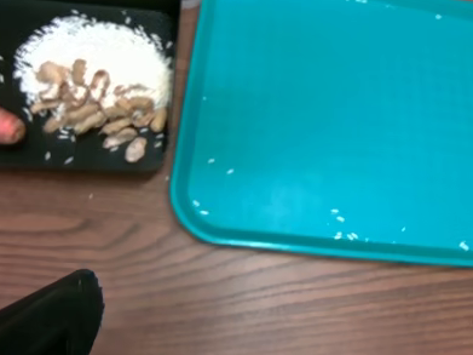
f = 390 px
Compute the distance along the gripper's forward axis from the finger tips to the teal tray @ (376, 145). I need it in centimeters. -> About 28.1 cm along the axis.
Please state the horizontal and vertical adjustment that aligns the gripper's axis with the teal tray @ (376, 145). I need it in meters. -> It's 0.084 m to the right and 0.093 m down.
